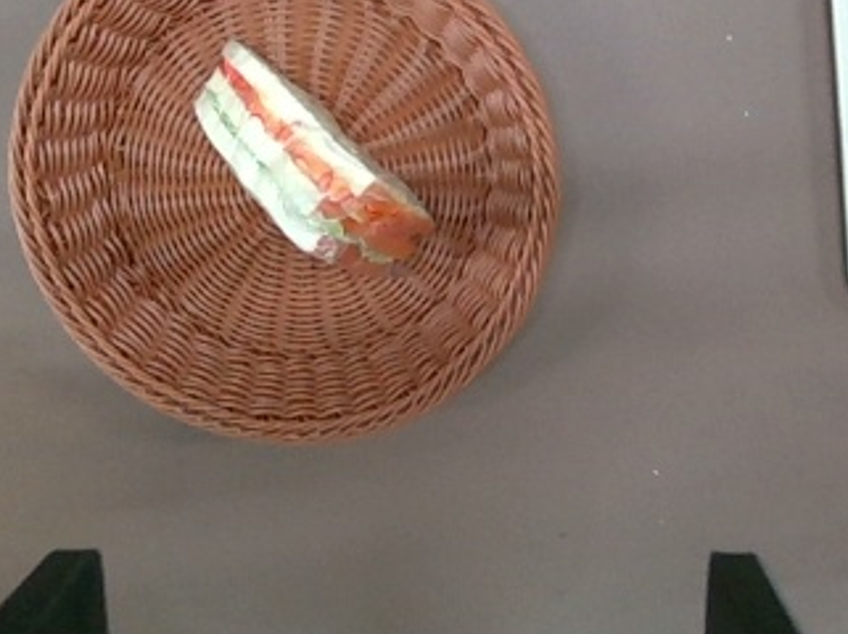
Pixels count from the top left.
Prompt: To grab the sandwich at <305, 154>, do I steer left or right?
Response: Left

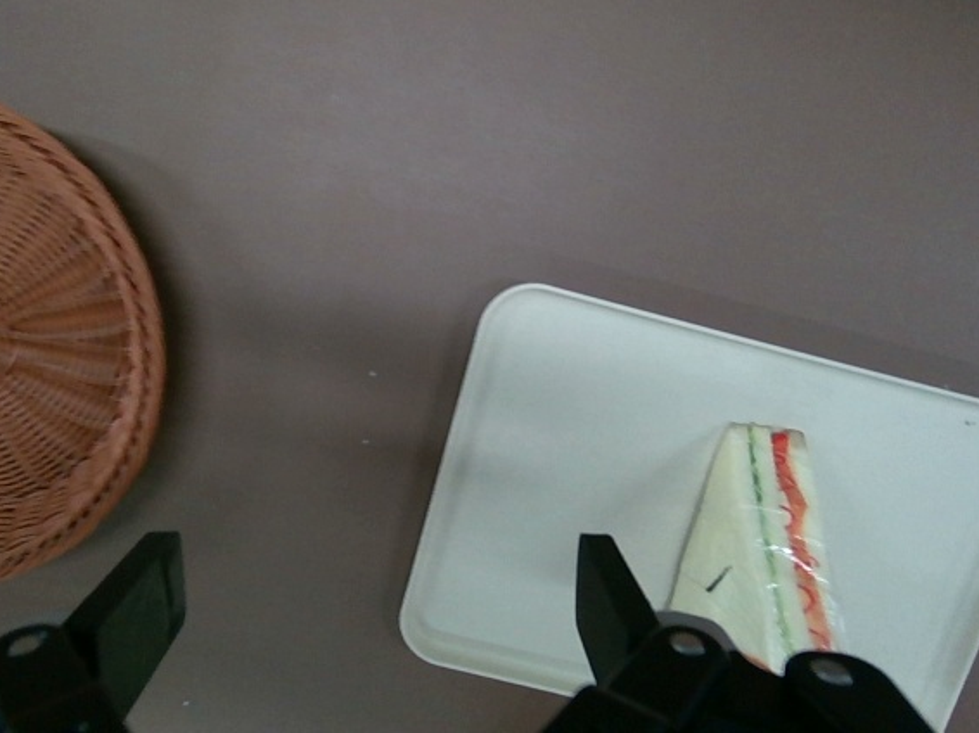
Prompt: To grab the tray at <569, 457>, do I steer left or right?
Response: Right

